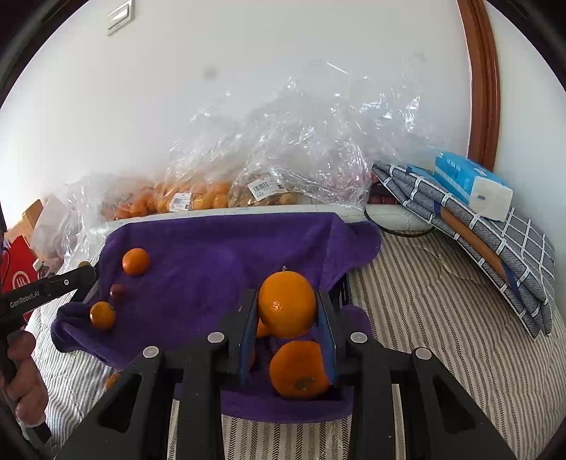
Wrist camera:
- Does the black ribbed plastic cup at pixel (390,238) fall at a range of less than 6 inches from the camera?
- Not visible
- Is there a larger orange in this image?
- Yes
- Give a pixel on a small red fruit, and its distance along the optical axis in inches.
- (116,292), 7.8 inches
